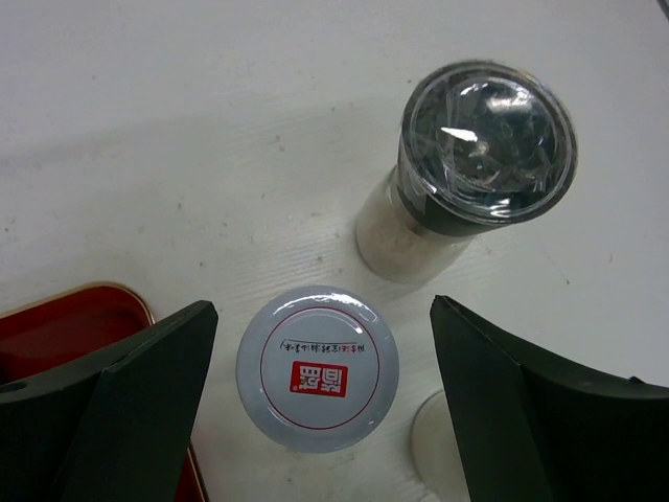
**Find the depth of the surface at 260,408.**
14.8 cm

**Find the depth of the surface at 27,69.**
27.4 cm

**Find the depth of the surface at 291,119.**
28.1 cm

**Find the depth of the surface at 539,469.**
7.0 cm

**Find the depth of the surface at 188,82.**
28.2 cm

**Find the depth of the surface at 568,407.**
6.1 cm

